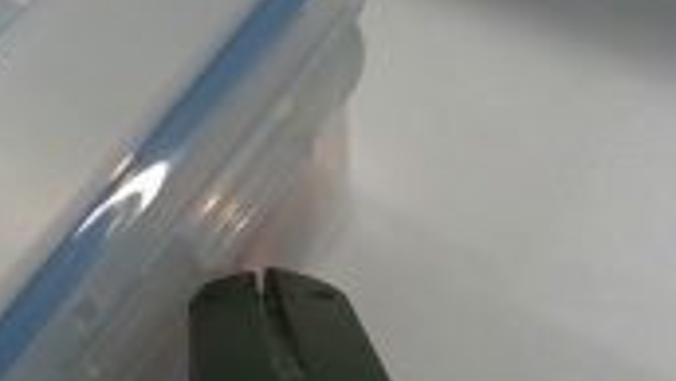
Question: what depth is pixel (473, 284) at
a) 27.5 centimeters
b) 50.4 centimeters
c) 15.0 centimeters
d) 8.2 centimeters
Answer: c

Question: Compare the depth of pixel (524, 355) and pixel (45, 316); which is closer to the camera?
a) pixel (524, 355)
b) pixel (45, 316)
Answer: b

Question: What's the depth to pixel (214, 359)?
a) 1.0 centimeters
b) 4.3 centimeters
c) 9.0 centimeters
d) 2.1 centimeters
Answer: c

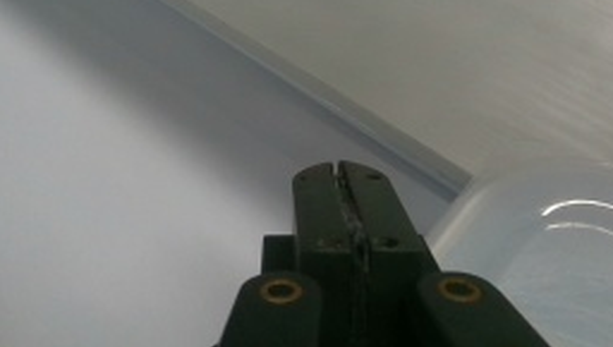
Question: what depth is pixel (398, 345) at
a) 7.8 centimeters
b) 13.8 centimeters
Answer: a

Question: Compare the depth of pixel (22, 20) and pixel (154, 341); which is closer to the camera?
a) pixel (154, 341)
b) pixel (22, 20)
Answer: a

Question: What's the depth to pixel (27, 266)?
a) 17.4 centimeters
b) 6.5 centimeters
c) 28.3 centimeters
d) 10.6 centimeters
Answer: a

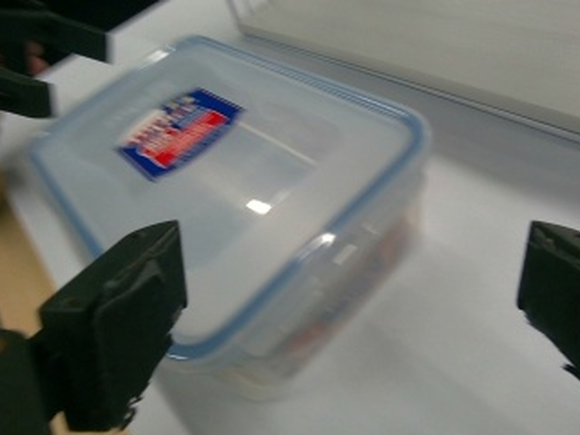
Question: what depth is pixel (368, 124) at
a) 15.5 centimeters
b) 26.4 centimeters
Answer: a

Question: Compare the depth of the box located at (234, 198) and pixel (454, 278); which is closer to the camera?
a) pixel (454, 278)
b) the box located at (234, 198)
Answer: b

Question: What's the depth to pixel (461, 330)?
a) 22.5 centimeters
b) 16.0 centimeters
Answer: b

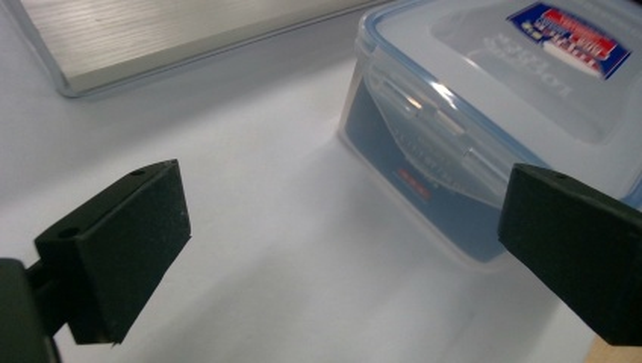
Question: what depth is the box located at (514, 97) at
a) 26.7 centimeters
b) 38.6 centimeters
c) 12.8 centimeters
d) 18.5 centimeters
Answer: c

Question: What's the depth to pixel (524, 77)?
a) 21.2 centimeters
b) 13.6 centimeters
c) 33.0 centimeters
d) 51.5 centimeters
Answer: b

